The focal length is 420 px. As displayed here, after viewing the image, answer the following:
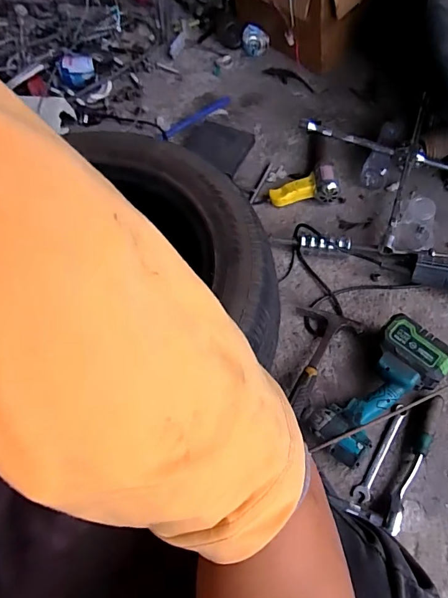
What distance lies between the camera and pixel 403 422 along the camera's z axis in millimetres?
657

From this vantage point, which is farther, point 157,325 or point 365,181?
point 365,181

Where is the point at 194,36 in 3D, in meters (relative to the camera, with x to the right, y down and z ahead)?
(-0.052, -0.696, 1.331)

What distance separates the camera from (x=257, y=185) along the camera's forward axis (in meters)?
0.99

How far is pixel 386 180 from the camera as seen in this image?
0.94 m

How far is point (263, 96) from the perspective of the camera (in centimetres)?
115.8

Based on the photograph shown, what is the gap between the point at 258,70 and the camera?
48.19 inches

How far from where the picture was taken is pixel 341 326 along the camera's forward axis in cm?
75.4

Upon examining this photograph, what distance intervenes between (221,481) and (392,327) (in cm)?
59.6

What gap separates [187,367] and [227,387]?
0.063 ft

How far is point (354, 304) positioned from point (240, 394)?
0.68m

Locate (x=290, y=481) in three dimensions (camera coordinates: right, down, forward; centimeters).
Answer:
(3.0, 8.2, 17.4)

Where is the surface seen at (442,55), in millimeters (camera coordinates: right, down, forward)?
(380, -404, 727)

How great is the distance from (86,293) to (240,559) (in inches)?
5.15

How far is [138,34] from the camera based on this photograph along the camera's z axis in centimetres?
137.8

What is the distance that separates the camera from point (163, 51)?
1.31 metres

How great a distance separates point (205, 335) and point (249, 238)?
1.651 feet

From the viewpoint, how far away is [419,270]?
0.75 meters

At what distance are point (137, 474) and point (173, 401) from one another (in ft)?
0.09
